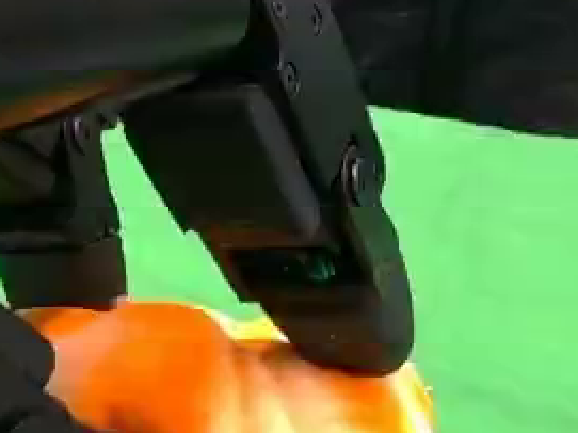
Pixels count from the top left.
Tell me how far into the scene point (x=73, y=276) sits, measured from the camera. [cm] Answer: Depth: 16 centimetres.
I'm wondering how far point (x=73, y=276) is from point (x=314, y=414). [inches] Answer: Around 2 inches, point to point.
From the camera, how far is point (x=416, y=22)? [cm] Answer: The depth is 75 centimetres.
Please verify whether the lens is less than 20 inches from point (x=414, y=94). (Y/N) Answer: N
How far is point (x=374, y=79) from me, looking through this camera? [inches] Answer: The depth is 31 inches.
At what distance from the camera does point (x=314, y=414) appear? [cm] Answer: It's 16 centimetres away.
